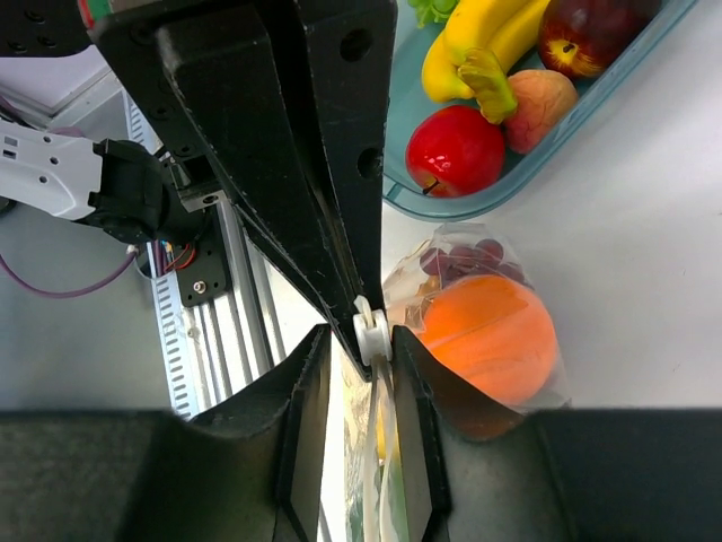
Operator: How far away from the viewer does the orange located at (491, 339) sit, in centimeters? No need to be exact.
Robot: 24
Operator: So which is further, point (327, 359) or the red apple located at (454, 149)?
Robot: red apple located at (454, 149)
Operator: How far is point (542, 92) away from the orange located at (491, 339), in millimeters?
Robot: 208
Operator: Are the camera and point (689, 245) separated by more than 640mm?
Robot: no
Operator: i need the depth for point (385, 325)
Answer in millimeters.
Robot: 143
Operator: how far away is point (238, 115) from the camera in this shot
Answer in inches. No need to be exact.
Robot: 4
